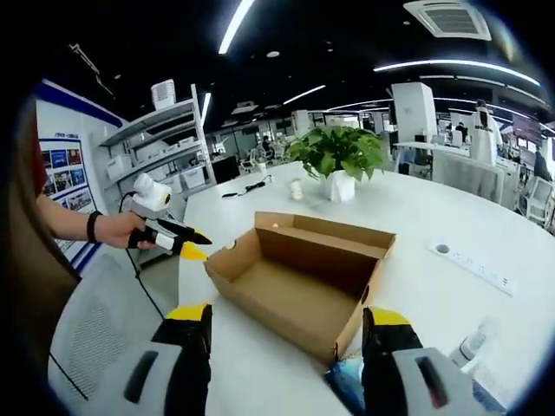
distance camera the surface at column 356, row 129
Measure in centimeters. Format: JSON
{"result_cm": 57.4}

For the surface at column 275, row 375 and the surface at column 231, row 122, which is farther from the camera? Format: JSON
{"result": "surface at column 231, row 122"}

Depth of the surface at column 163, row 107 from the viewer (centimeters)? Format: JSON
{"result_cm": 145.5}

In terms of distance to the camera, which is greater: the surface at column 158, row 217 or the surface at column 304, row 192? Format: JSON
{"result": "surface at column 304, row 192"}

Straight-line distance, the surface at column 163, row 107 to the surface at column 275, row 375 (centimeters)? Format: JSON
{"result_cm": 247.0}

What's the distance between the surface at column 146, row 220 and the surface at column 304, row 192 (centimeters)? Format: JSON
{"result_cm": 72.3}

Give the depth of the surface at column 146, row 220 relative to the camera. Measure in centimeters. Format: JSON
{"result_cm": 25.4}

